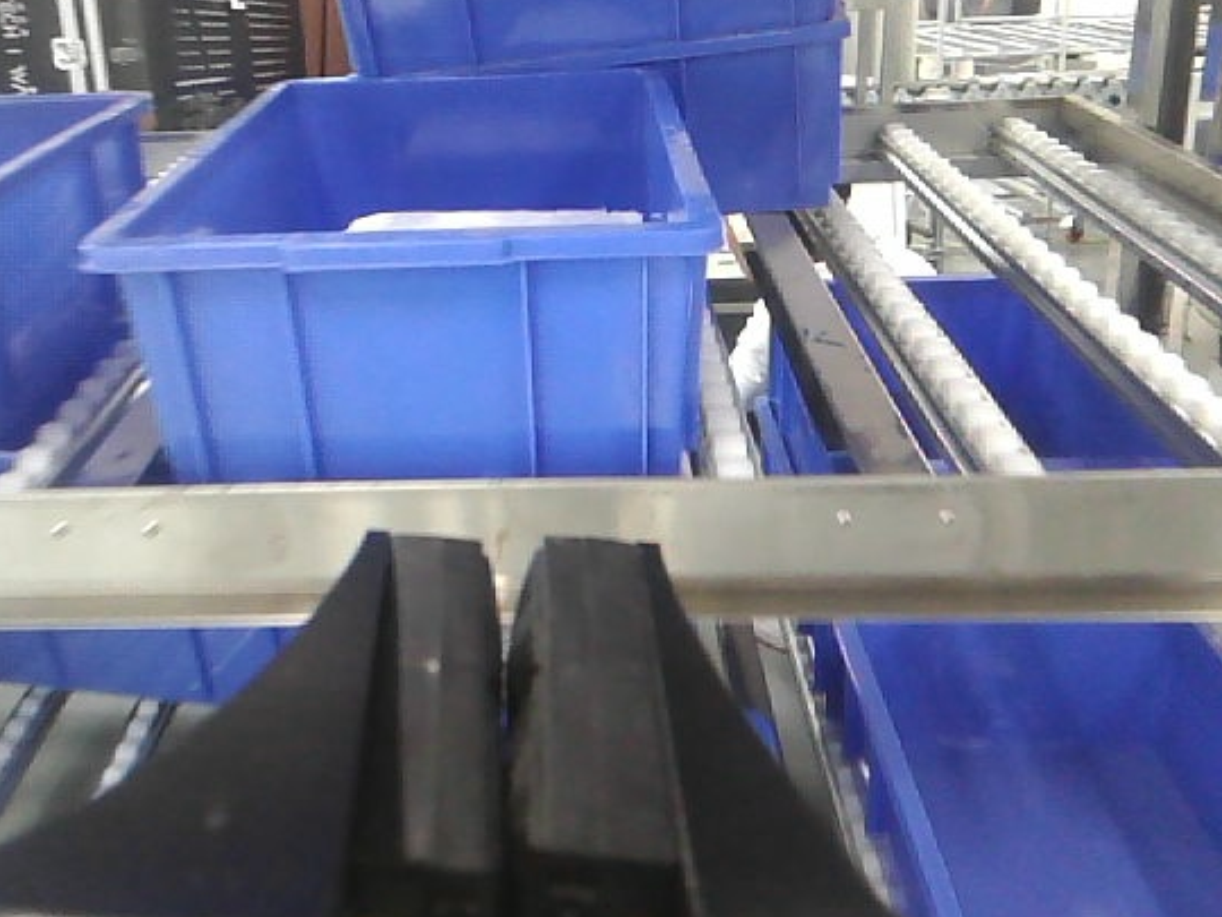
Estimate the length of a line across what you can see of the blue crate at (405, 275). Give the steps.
True size: about 32.6 cm
Endpoints: (123, 280), (702, 271)
Size in pixels = sqrt((702 - 123)^2 + (280 - 271)^2) = 579 px
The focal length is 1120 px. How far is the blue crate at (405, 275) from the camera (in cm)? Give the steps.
Depth = focal length * true size / size in pixels = 1120 * 32.6 / 579 = 63.1 cm
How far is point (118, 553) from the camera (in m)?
0.639
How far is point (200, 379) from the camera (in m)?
0.662
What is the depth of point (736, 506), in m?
0.608
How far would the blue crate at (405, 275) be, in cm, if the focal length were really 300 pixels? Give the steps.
Depth = focal length * true size / size in pixels = 300 * 32.6 / 579 = 16.9 cm
